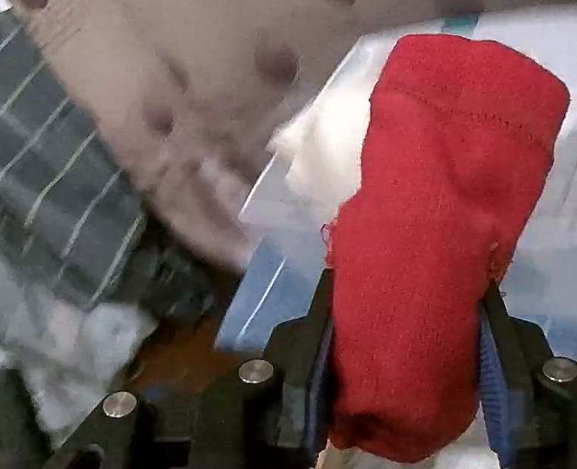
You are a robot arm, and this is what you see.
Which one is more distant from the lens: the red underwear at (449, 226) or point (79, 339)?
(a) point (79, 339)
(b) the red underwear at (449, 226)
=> (a) point (79, 339)
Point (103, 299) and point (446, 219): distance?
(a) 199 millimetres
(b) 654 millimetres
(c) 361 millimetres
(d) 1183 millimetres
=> (d) 1183 millimetres
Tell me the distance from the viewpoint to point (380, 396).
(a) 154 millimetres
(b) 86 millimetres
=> (b) 86 millimetres
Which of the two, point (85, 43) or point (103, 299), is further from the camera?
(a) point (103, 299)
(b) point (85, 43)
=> (a) point (103, 299)
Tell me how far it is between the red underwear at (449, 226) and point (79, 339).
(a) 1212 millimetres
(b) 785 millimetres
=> (a) 1212 millimetres
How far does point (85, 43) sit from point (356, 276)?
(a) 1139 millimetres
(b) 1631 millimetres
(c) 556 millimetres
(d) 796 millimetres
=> (d) 796 millimetres
